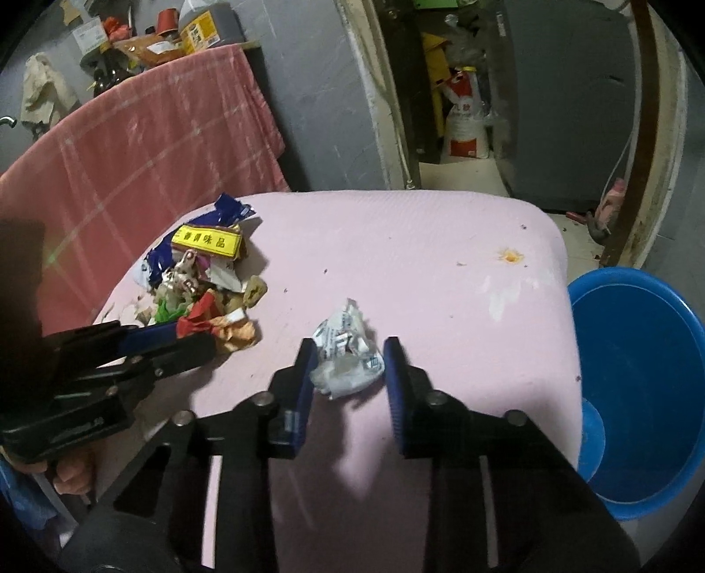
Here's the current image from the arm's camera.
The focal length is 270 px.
(1) how far away is the surface at column 196, row 146 from the camera in this shot
(Unit: cm) A rough figure will do.
Solution: 36 cm.
(2) Camera distance of the surface at column 176, row 392? (Unit: cm) A rough figure will do.
Solution: 13 cm.
(3) How much distance separates the camera from the surface at column 223, row 204? (Unit: cm) A rough figure will do.
Solution: 22 cm.
(4) What's the straight distance from the surface at column 330, row 105 over to the surface at column 139, row 277? (Unit: cm) A rough figure will do.
Solution: 51 cm.
(5) How long would a straight line from the surface at column 435, row 109 to the surface at column 196, row 146 be? (Unit: cm) A rough figure will do.
Solution: 124 cm.
